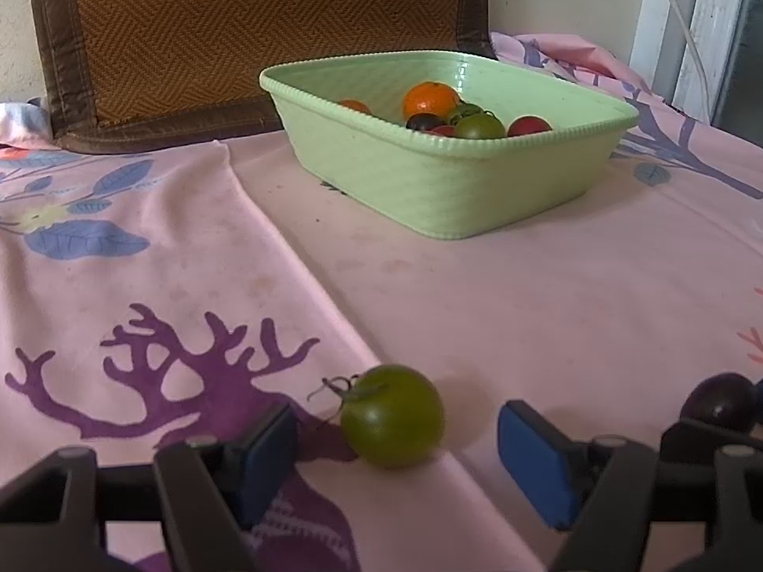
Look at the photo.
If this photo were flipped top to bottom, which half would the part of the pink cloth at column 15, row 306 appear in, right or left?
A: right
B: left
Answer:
B: left
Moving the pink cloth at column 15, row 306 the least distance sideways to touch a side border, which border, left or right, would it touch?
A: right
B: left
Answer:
B: left
